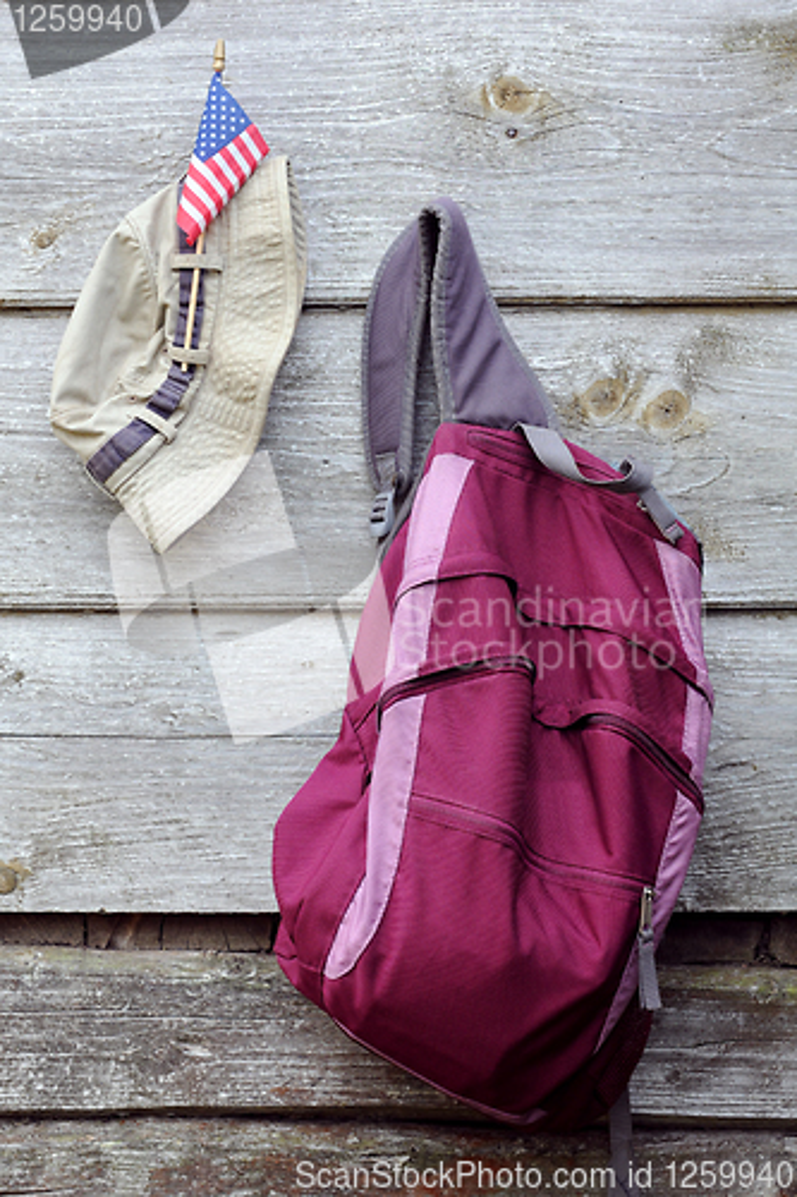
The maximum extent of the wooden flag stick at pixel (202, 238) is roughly 0.230 metres.
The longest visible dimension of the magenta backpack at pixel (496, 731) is 0.558 metres.
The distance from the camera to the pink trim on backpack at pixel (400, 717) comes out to 0.703 metres.
